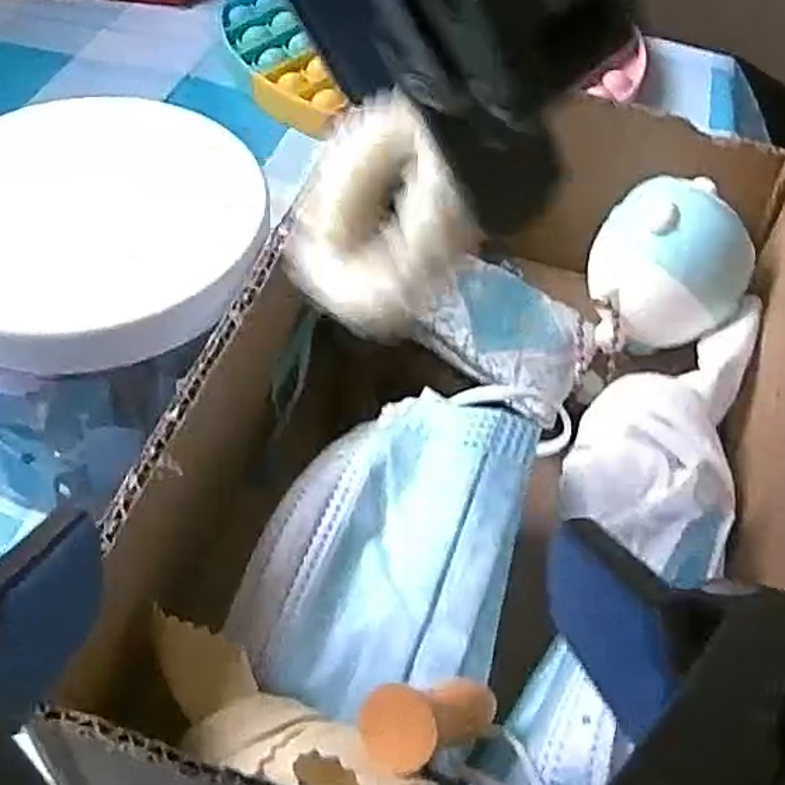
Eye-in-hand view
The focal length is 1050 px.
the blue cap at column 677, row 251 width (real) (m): 0.05
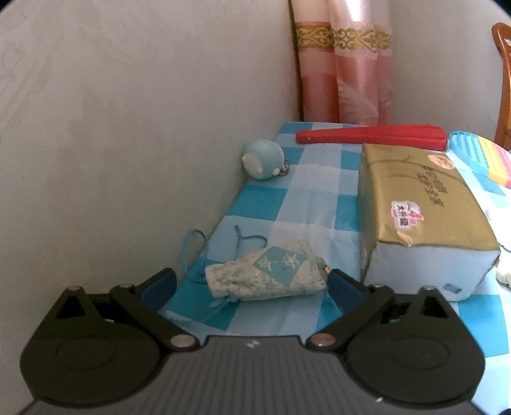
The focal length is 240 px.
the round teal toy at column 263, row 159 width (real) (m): 0.05
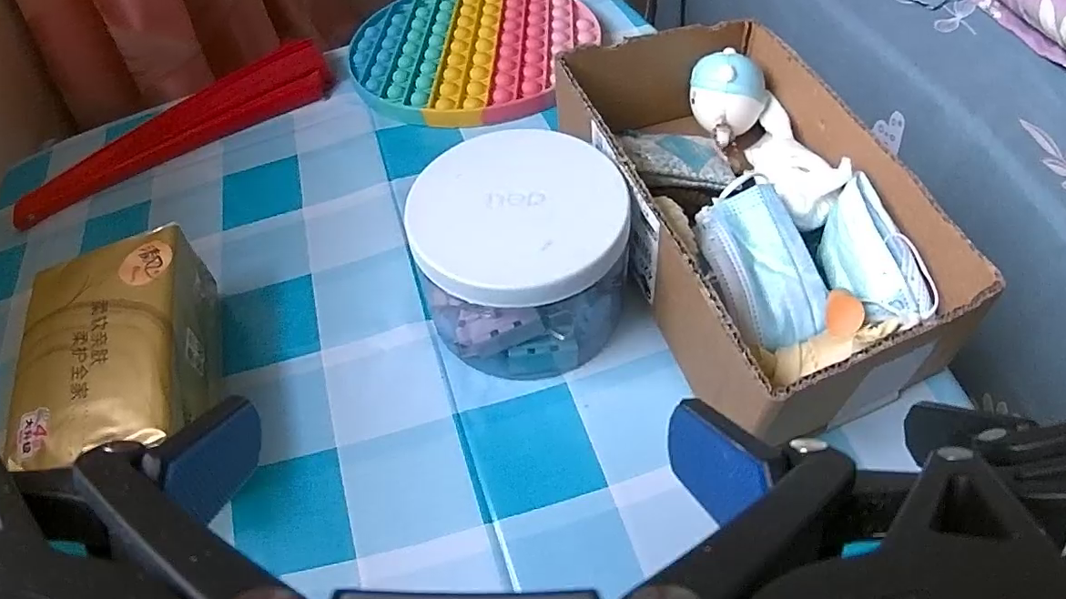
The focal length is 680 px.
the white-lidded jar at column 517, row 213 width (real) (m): 0.09
